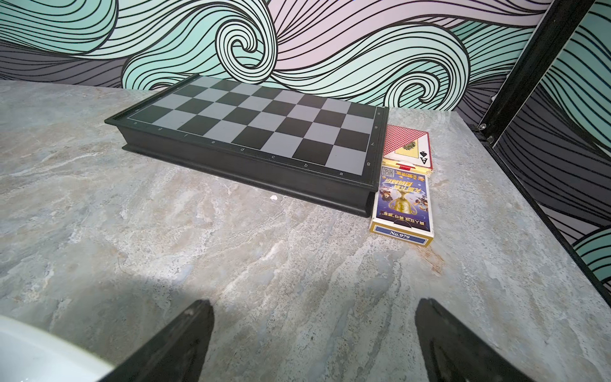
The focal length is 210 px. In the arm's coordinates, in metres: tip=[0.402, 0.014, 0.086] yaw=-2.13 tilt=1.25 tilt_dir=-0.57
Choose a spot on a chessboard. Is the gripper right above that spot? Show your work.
Chessboard: at (261, 129)
Going straight down, the gripper lands at: (308, 352)
Gap right in the image ≈ -0.065 m
Gap up in the image ≈ 0.217 m
Image right, in the arm's axes = (cos(yaw), sin(yaw)) = (cos(-2.13), sin(-2.13)) = (-0.531, -0.848)
Image up, in the arm's axes = (-sin(yaw), cos(yaw)) = (0.848, -0.531)
Move = gap right * image right + gap up * image up = -0.065 * (-0.531, -0.848) + 0.217 * (0.848, -0.531) = (0.219, -0.060) m
Goal = tip + move = (0.402, 0.014) + (0.219, -0.060) = (0.621, -0.046) m
Length of the move = sqrt(0.219^2 + (-0.060)^2) = 0.227 m
Lined up (within 0.02 m)? 0.227 >= 0.02, so no
